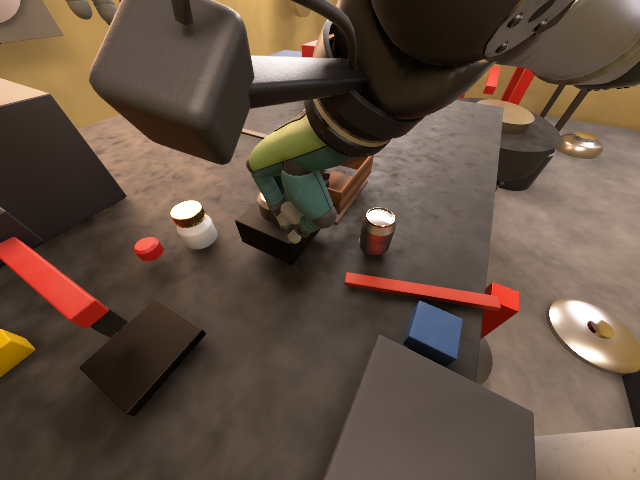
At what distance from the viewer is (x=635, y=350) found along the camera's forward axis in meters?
1.070

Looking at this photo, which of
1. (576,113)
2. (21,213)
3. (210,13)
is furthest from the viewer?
(576,113)

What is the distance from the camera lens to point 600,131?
270.1 cm

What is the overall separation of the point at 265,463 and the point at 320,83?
31.6 cm

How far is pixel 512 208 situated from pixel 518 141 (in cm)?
88.7

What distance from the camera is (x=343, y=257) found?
403 millimetres

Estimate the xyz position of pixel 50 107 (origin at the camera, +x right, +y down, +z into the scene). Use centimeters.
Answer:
(-42.6, -21.0, 37.5)

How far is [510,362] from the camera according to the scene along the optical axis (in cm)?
108.1

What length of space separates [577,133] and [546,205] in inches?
48.07

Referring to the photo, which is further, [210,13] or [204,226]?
[204,226]

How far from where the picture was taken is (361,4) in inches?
3.88

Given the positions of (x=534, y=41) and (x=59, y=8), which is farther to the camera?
(x=59, y=8)

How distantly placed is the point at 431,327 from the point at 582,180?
2.832 m

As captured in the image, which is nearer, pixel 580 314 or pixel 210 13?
pixel 210 13

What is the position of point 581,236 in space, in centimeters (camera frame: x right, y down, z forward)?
(177.1, -2.4, 160.6)

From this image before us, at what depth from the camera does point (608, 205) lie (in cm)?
182.3

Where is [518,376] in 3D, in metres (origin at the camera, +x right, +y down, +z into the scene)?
(0.873, 0.600, 1.043)

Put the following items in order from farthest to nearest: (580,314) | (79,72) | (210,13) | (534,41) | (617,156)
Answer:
(617,156), (79,72), (580,314), (534,41), (210,13)

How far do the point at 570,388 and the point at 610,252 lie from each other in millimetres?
1082

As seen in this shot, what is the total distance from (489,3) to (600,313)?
5.947ft

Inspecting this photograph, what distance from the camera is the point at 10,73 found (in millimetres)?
1168

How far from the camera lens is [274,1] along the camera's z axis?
92.30 inches

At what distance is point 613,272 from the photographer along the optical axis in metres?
1.409
